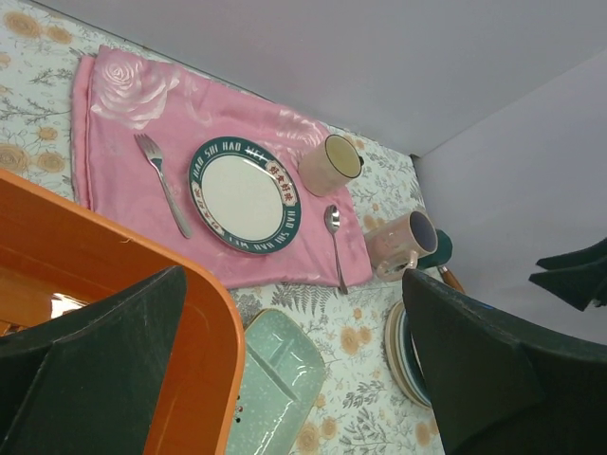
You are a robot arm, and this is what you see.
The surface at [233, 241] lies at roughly 53.1 cm from the camera.
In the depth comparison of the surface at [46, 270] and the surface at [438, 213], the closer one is the surface at [46, 270].
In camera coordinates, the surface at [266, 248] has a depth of 56.3 cm.
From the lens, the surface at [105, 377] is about 8.9 cm away.
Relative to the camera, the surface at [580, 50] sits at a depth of 75.1 cm.
